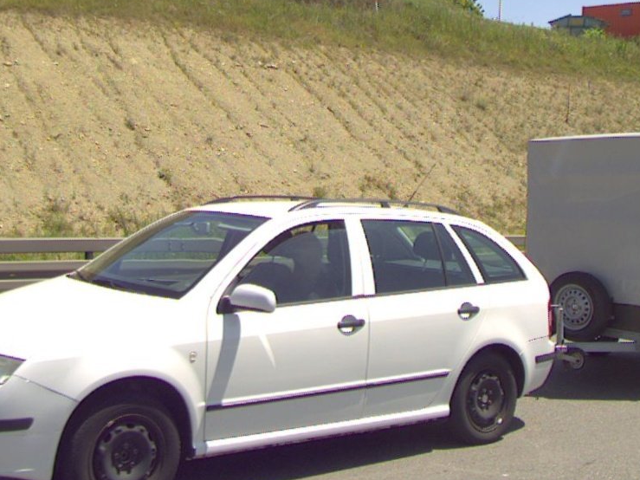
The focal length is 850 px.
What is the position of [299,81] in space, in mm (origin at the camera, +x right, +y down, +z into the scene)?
(-581, -4026, 22444)

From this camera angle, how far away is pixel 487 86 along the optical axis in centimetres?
2757

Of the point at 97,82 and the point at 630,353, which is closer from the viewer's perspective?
the point at 630,353

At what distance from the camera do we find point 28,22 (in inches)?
758

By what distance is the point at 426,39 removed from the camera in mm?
28767

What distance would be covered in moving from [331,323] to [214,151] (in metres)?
13.4

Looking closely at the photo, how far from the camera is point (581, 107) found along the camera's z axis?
2930 centimetres

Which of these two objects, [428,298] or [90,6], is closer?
[428,298]

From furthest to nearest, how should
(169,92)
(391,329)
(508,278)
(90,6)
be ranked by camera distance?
1. (90,6)
2. (169,92)
3. (508,278)
4. (391,329)

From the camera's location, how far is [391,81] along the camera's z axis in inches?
969

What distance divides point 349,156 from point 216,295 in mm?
15367

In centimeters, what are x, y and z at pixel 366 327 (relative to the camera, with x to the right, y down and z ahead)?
(25, 46, 476)

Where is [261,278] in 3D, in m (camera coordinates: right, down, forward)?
(-0.33, 0.20, 4.75)

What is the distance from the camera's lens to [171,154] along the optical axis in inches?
665

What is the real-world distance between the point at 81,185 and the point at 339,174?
240 inches

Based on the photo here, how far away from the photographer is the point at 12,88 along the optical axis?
1656 centimetres

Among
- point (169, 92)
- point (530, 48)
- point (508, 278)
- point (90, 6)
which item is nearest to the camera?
point (508, 278)

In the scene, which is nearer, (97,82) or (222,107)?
(97,82)

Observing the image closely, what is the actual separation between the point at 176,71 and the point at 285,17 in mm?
6505

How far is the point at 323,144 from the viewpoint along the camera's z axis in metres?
19.7

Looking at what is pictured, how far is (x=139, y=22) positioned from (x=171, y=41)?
3.15ft

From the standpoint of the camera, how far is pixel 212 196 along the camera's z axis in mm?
16248

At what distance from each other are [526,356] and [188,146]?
12.7 metres
